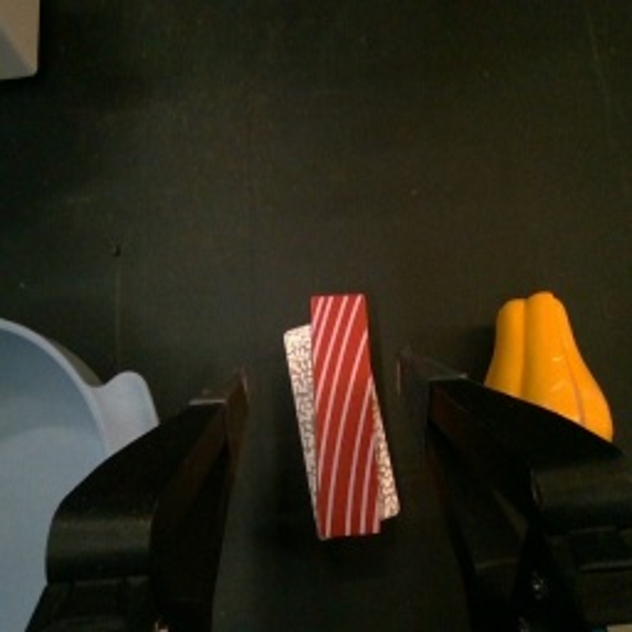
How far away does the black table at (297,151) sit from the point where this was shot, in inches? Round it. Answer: 7 inches.
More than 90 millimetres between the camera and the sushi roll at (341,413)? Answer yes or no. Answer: Yes.
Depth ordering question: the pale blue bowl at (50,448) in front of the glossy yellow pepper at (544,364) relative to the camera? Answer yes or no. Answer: No.
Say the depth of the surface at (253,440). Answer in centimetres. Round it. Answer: 16 centimetres.
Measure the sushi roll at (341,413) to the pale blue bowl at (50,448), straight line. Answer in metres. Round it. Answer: 0.12 metres.
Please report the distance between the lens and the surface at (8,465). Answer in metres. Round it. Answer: 0.16 metres.
